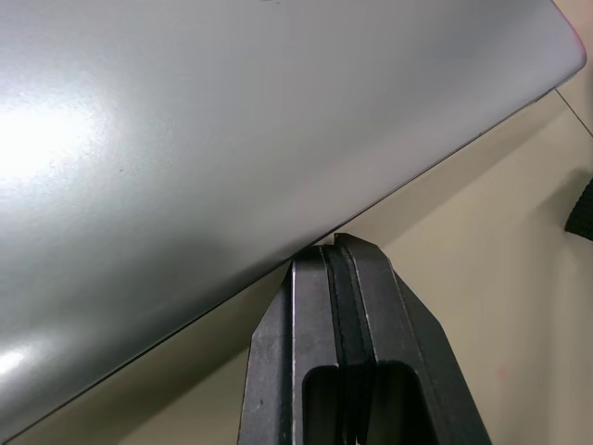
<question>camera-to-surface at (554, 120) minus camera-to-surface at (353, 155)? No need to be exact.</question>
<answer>Roughly 80 mm.</answer>
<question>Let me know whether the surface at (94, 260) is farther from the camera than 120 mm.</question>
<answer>No</answer>
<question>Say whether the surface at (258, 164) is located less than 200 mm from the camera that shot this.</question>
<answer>Yes</answer>
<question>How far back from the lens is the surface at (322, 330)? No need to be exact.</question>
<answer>63 mm, roughly.</answer>
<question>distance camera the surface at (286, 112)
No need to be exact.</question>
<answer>About 89 mm from the camera.</answer>
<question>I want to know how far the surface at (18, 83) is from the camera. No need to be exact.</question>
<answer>Roughly 76 mm from the viewpoint.</answer>
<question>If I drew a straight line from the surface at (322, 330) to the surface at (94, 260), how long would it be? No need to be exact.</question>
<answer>That's roughly 47 mm.</answer>
